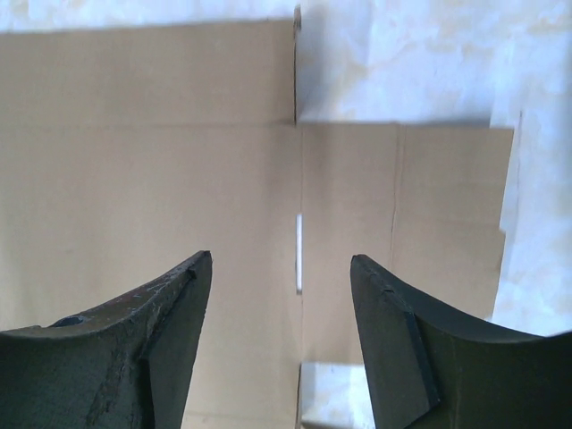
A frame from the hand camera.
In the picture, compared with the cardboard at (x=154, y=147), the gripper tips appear lower.
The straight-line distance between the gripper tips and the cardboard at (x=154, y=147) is 0.142 m.
